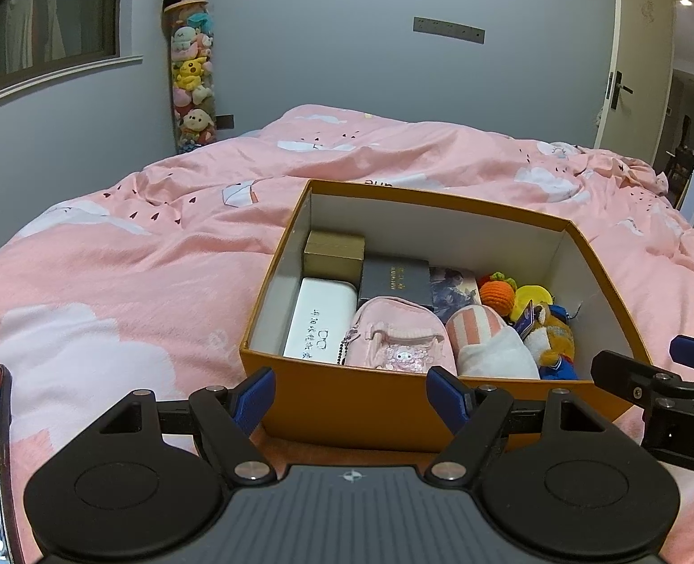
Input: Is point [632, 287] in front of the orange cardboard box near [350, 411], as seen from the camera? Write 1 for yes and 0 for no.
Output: 0
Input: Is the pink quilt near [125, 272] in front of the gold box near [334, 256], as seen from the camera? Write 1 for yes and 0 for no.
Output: 1
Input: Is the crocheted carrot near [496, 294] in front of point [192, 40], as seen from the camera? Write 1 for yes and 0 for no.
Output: 1
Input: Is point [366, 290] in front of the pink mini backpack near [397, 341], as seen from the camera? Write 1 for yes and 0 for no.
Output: 0
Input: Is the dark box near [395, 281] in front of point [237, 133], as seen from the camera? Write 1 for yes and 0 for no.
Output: 1
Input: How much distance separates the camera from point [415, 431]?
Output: around 203 mm
